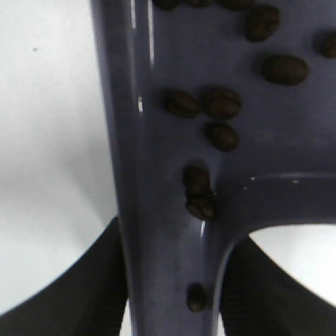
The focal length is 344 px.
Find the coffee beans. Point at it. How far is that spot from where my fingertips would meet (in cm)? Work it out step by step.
Where the fingertips would meet: pixel (173, 243), depth ~ 12.1 cm
Coffee beans: pixel (220, 105), depth ~ 9.5 cm
Ahead = object depth - fingertip depth = 9.5 - 12.1 = -2.6 cm
Right of the fingertips ~ 1.3 cm
Down from the fingertips ~ -4.5 cm
Distance = sqrt(ahead**2 + right**2 + down**2) = sqrt((-2.6)**2 + 1.3**2 + (-4.5)**2) = 5.4 cm
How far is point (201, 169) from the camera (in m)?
0.107
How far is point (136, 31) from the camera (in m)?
0.090
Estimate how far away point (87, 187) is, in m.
0.112
